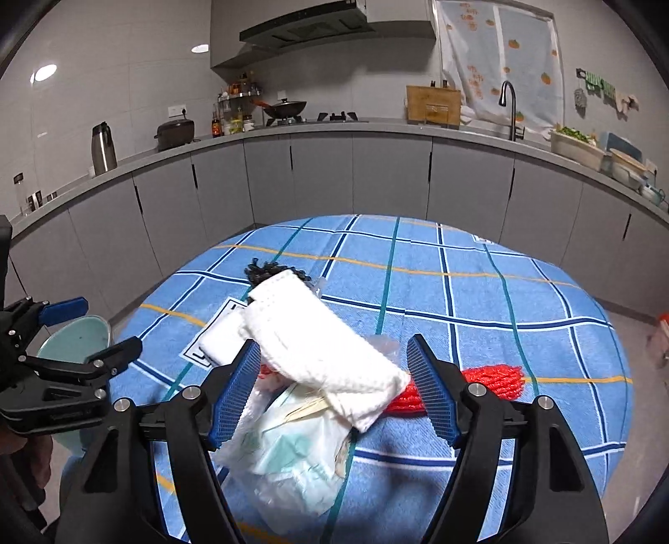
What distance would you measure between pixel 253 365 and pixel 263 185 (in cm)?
177.8

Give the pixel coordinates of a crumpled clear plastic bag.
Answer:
(289, 452)

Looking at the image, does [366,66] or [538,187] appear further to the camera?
[366,66]

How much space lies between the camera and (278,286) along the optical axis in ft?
0.493

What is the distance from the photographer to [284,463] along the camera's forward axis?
0.374 feet

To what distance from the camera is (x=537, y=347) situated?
0.638 feet

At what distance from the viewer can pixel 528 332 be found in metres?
0.215

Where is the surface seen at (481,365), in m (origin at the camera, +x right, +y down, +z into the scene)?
(0.138, 0.083, 0.199)

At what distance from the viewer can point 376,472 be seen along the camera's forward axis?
132mm

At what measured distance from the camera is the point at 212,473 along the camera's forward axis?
45mm

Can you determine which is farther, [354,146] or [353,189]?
[353,189]

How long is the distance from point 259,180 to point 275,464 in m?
1.812

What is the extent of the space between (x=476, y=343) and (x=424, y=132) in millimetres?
1167

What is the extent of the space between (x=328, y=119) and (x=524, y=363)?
1.735m

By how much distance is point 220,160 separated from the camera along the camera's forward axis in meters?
1.454

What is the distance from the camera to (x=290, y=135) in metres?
1.398

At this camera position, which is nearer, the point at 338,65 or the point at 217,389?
the point at 217,389

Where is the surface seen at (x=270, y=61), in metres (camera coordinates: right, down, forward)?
(-0.529, -1.862, 1.644)

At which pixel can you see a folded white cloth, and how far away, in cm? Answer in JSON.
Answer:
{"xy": [318, 352], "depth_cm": 14.1}
